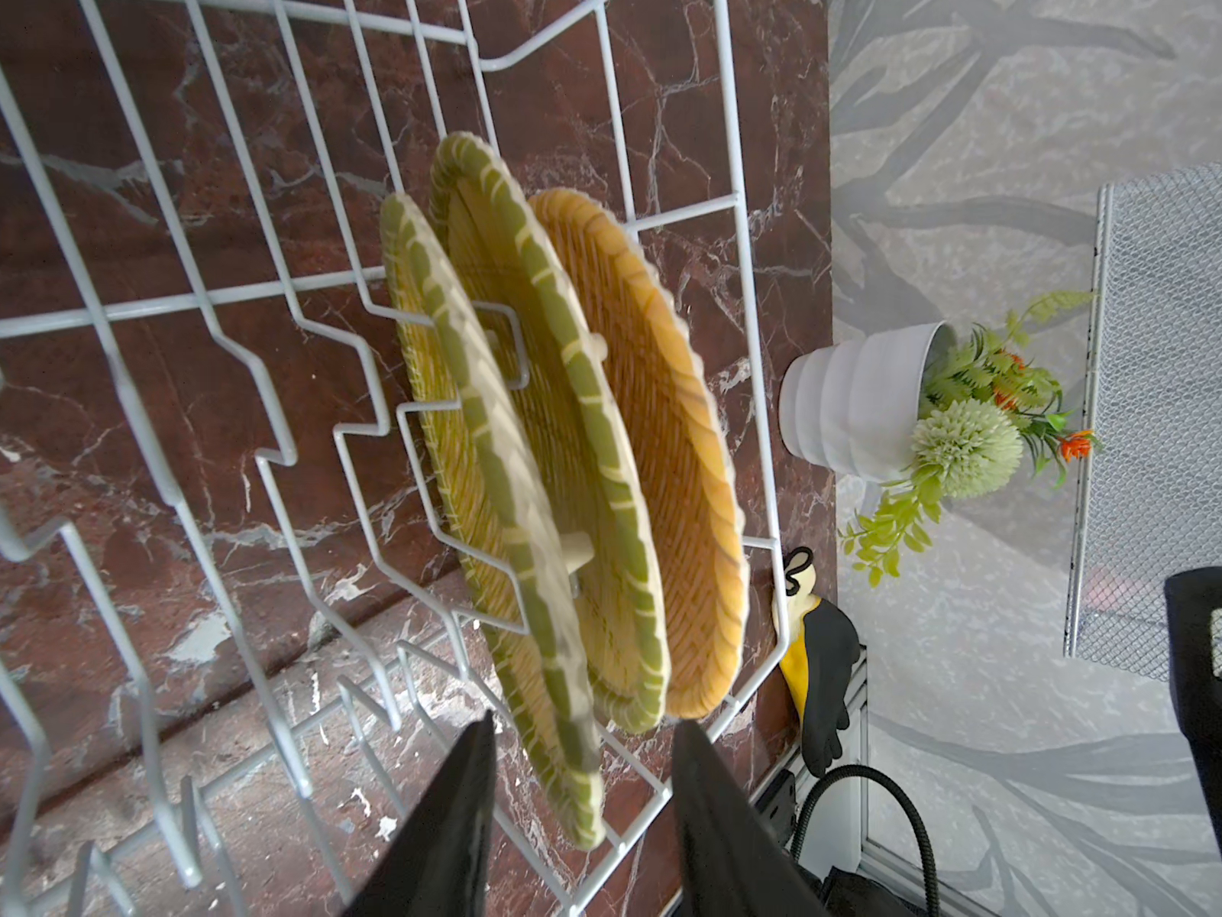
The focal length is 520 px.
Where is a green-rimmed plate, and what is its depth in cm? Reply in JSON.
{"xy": [599, 463], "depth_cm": 9.7}
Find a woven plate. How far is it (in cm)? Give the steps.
Position in the image: (655, 367)
Edge pixels: (597, 204), (727, 691)
Size in the image = sqrt((727 - 597)^2 + (691 - 204)^2) = 504 px
True size ≈ 12.5 cm
Depth = focal length * true size / size in the image = 520 * 12.5 / 504 = 12.9 cm
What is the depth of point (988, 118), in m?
0.477
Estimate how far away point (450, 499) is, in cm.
24.0
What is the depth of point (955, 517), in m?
0.565
